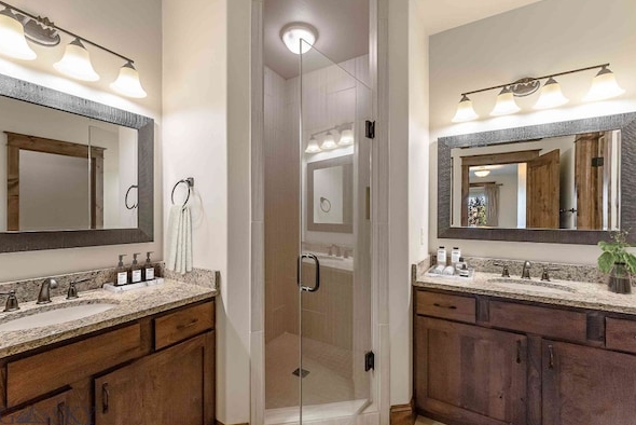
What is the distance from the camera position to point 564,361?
1611mm

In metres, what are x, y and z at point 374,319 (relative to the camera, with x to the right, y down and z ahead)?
(0.36, 0.69, 1.89)

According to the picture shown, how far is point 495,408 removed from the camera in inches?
69.8

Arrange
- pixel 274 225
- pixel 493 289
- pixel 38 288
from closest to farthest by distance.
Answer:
pixel 38 288 → pixel 493 289 → pixel 274 225

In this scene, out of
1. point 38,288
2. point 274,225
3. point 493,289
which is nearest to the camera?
point 38,288

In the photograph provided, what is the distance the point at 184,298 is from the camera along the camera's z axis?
1.53 metres

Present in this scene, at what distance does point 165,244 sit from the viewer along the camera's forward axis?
1.87 m

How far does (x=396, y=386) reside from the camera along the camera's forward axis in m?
1.90

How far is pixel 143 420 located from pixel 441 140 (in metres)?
2.63

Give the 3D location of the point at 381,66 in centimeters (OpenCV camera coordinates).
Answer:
(40, -94, 190)

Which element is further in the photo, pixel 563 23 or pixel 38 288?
pixel 563 23

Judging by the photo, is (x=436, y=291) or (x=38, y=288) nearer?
(x=38, y=288)

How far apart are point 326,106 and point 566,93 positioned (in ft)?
5.60

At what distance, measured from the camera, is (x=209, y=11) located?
1.75 m

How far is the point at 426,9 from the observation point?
219cm

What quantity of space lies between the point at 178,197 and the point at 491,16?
2664 millimetres

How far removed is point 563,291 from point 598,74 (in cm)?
142

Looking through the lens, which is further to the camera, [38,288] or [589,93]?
[589,93]

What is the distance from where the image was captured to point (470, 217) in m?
2.35

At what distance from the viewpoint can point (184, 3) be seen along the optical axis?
1.92 m

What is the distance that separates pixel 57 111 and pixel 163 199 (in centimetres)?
72

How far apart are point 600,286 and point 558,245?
0.32m

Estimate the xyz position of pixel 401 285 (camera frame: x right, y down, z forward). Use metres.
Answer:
(0.53, 0.47, 1.90)
